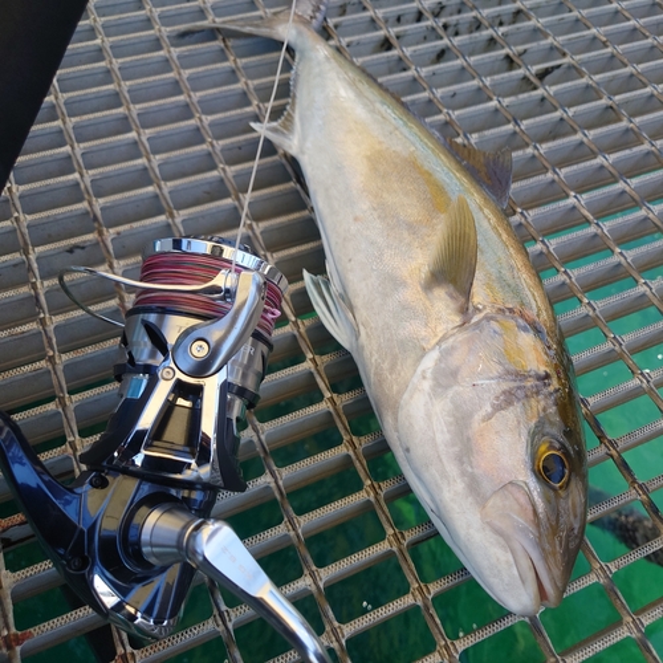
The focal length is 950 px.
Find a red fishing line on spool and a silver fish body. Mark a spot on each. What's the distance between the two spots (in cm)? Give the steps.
Red fishing line on spool: at (198, 276), depth ≈ 36.2 cm
Silver fish body: at (440, 324), depth ≈ 39.8 cm
Offset in the image plane ≈ 9.9 cm
Depth offset = 39.8 - 36.2 = 3.6 cm
Distance = √(offset in the image plane² + depth offset²) = √(9.9² + 3.6²) = 10.5 cm
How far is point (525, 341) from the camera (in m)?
0.391
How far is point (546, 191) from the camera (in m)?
0.522
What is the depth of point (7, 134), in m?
0.328
